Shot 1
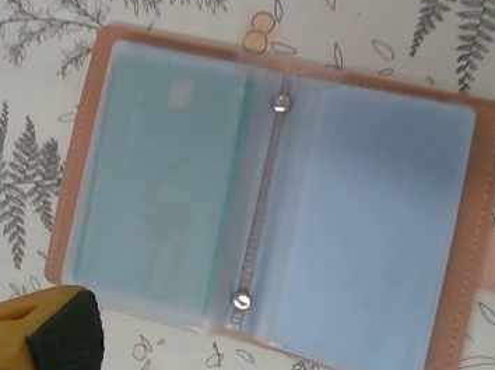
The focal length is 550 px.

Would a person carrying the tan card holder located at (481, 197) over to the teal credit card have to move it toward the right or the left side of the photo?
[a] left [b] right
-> [a]
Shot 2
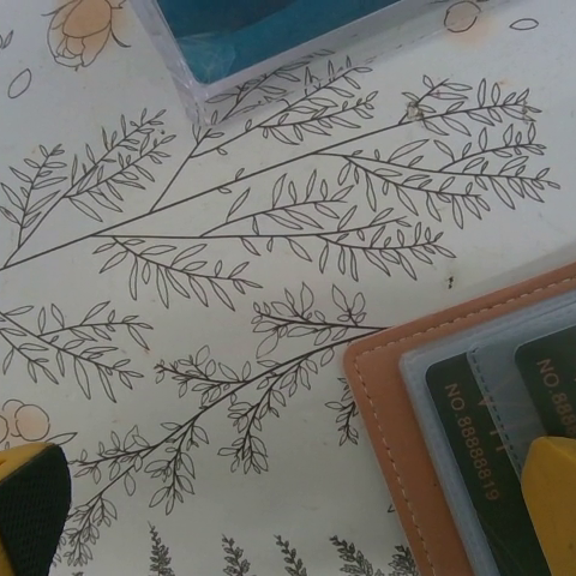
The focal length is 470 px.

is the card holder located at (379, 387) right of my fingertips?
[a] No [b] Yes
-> [b]
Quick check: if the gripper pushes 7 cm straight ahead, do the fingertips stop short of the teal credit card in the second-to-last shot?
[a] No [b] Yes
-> [b]
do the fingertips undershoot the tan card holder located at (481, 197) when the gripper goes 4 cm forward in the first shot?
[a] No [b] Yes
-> [b]
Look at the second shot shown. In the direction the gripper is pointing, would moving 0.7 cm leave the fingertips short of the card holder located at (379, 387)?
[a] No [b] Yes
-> [b]
